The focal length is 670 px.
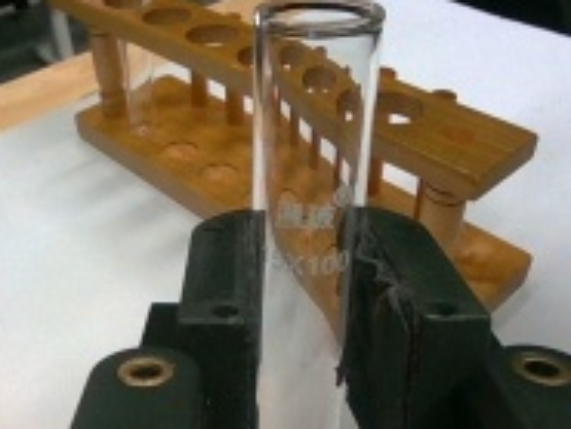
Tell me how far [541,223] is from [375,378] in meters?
0.26

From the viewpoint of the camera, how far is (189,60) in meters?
0.27

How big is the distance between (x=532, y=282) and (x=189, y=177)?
160 millimetres

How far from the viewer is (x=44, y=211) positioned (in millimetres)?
326

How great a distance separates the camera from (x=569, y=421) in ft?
0.21

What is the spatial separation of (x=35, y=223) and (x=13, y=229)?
0.01m

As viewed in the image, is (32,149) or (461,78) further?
(461,78)

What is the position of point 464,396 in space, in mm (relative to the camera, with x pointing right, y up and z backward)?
(19, -19, -72)

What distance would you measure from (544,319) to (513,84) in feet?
0.65

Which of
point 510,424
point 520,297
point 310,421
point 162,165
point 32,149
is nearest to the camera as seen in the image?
point 510,424

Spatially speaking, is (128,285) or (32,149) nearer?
(128,285)

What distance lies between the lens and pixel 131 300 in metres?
0.28

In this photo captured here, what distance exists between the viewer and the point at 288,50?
0.07 metres

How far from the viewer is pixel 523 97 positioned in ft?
1.34

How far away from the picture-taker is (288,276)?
3.03 inches

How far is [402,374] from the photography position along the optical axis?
7.2cm

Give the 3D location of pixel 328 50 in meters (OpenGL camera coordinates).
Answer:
(0.004, 0.016, -0.066)
